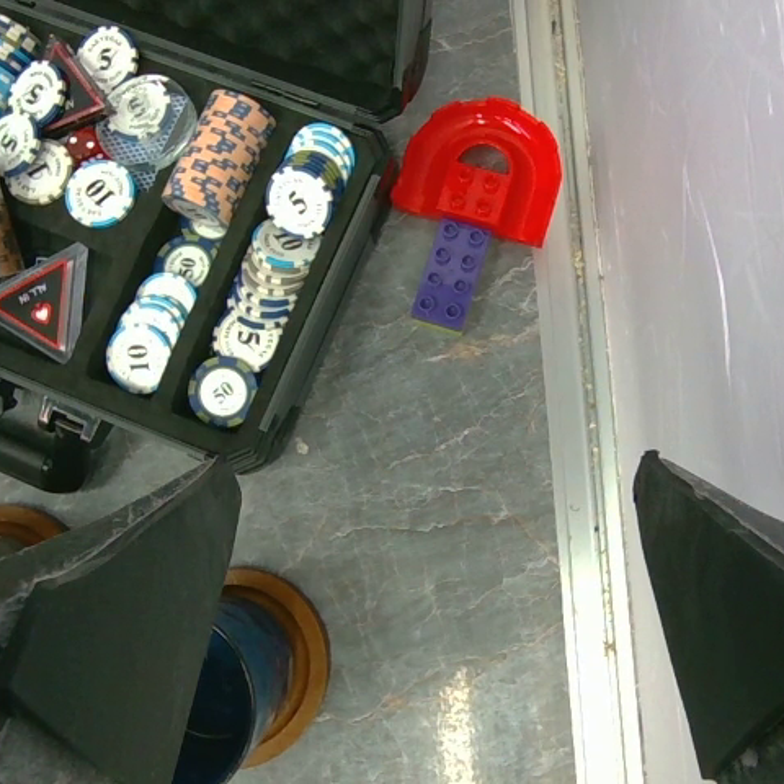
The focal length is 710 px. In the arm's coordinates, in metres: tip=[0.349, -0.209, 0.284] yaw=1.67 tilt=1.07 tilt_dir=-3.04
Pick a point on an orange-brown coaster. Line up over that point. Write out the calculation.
Orange-brown coaster: pixel (5, 521)
Where the gripper would land: (447, 506)
Gap right in the picture ≈ -0.261 m
Gap up in the picture ≈ -0.008 m
Picture right, in the arm's axes = (cos(yaw), sin(yaw)) = (cos(1.67), sin(1.67)) = (-0.099, 0.995)
Picture up, in the arm's axes = (-sin(yaw), cos(yaw)) = (-0.995, -0.099)
Move = gap right · picture right + gap up · picture up = -0.261 · (-0.099, 0.995) + (-0.008) · (-0.995, -0.099) = (0.034, -0.259) m
New position = tip + move = (0.349, -0.209) + (0.034, -0.259) = (0.383, -0.468) m
Length of the move = √(0.034² + (-0.259)²) = 0.261 m
Lined up to begin with (within 0.02 m)? 0.261 ≥ 0.02, so no
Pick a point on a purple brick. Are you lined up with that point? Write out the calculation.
Purple brick: pixel (463, 240)
Where the gripper would land: (447, 506)
Gap right in the picture ≈ 0.011 m
Gap up in the picture ≈ 0.158 m
Picture right, in the arm's axes = (cos(yaw), sin(yaw)) = (cos(1.67), sin(1.67)) = (-0.099, 0.995)
Picture up, in the arm's axes = (-sin(yaw), cos(yaw)) = (-0.995, -0.099)
Move = gap right · picture right + gap up · picture up = 0.011 · (-0.099, 0.995) + 0.158 · (-0.995, -0.099) = (-0.158, -0.005) m
New position = tip + move = (0.349, -0.209) + (-0.158, -0.005) = (0.191, -0.214) m
Length of the move = √((-0.158)² + (-0.005)²) = 0.158 m
Lined up (within 0.02 m)? 0.158 ≥ 0.02, so no
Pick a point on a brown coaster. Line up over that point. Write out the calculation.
Brown coaster: pixel (250, 583)
Where the gripper would land: (447, 506)
Gap right in the picture ≈ -0.113 m
Gap up in the picture ≈ -0.044 m
Picture right, in the arm's axes = (cos(yaw), sin(yaw)) = (cos(1.67), sin(1.67)) = (-0.099, 0.995)
Picture up, in the arm's axes = (-sin(yaw), cos(yaw)) = (-0.995, -0.099)
Move = gap right · picture right + gap up · picture up = -0.113 · (-0.099, 0.995) + (-0.044) · (-0.995, -0.099) = (0.055, -0.108) m
New position = tip + move = (0.349, -0.209) + (0.055, -0.108) = (0.404, -0.317) m
Length of the move = √(0.055² + (-0.108)²) = 0.121 m
Lined up to begin with (within 0.02 m)? 0.121 ≥ 0.02, so no
